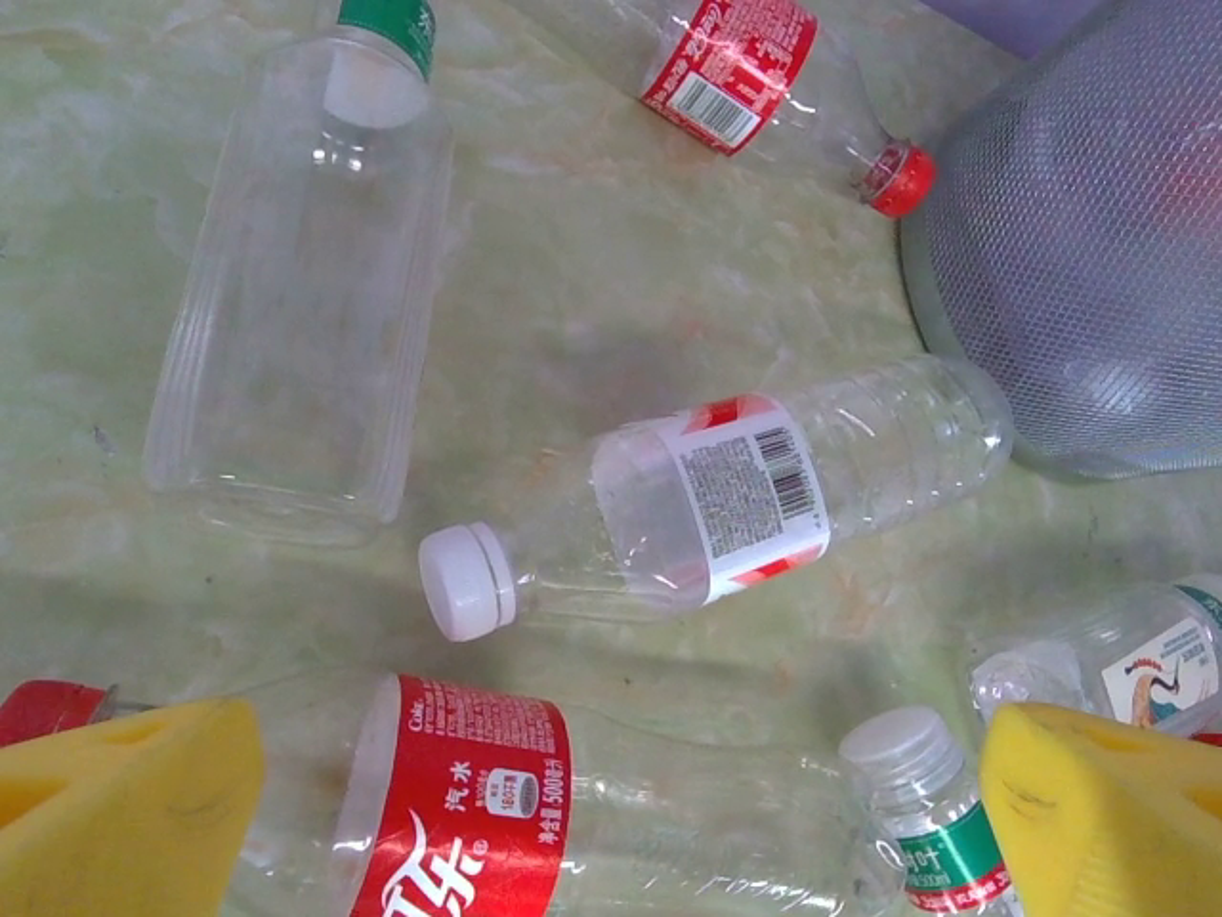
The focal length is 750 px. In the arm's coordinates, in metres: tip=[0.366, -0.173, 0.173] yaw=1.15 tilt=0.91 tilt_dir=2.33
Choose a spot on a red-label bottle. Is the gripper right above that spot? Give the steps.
Red-label bottle: pixel (459, 824)
Where the gripper would land: (430, 690)
Gap right in the image ~ 0.006 m
Gap up in the image ~ -0.029 m
Image right, in the arm's axes = (cos(yaw), sin(yaw)) = (cos(1.15), sin(1.15)) = (0.408, 0.913)
Image up, in the arm's axes = (-sin(yaw), cos(yaw)) = (-0.913, 0.408)
Move = gap right * image right + gap up * image up = 0.006 * (0.408, 0.913) + (-0.029) * (-0.913, 0.408) = (0.029, -0.006) m
Goal = tip + move = (0.366, -0.173) + (0.029, -0.006) = (0.395, -0.179) m
Distance to move = sqrt(0.029**2 + (-0.006)**2) = 0.030 m
Lined up (within 0.02 m)? 0.030 >= 0.02, so no
